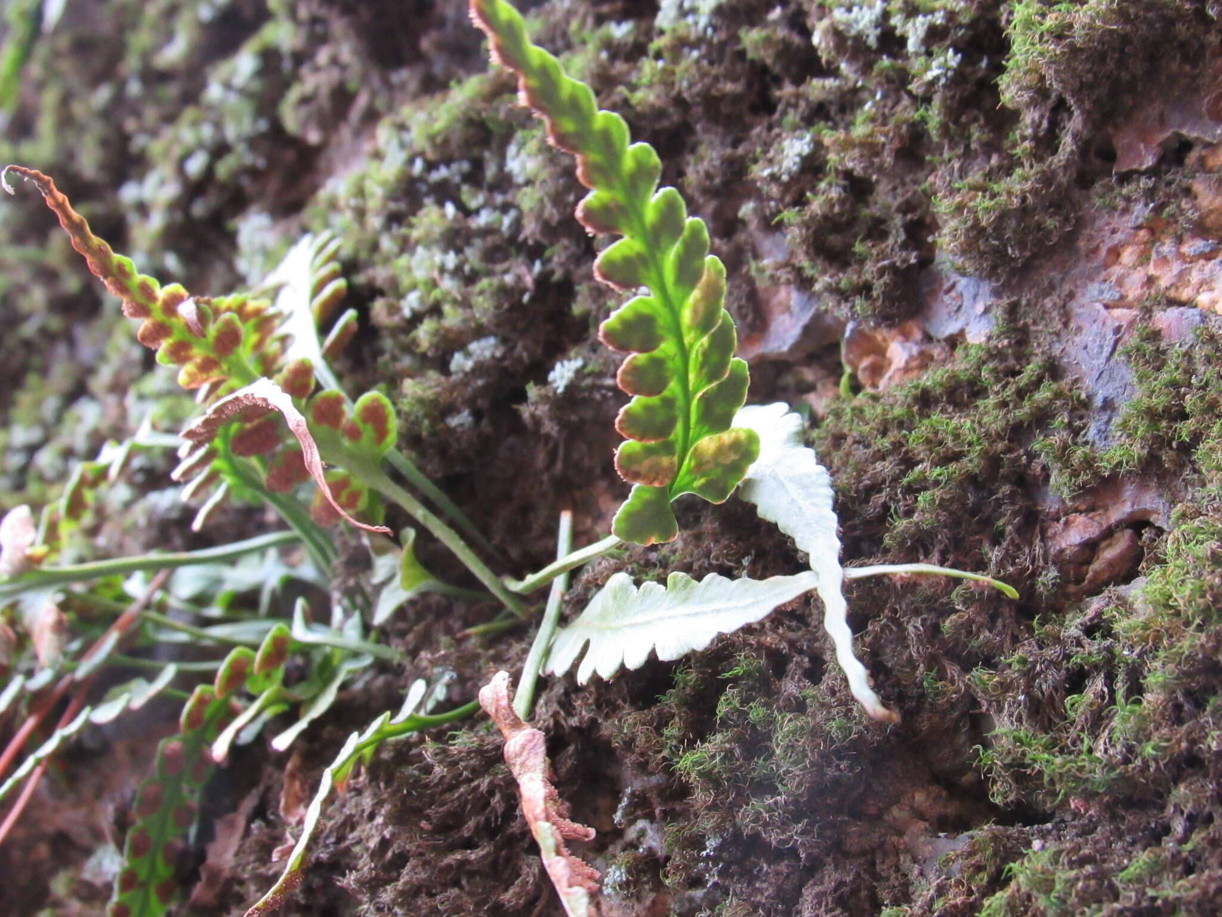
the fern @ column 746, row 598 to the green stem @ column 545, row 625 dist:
1.3 inches
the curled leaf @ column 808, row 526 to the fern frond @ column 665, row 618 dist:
0.7 inches
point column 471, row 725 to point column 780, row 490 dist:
1.9 inches
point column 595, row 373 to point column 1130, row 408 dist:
2.6 inches
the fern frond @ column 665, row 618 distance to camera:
5.0 inches
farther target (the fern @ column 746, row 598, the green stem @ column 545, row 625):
the green stem
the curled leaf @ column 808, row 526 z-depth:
4.9 inches
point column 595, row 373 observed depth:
6.5 inches
